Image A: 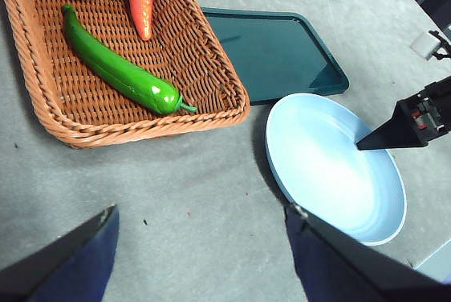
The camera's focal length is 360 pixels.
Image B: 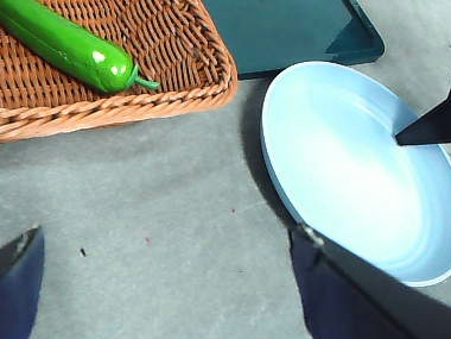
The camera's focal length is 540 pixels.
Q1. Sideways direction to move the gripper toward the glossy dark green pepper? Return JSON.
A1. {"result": "left"}

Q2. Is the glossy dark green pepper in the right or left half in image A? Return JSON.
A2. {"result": "left"}

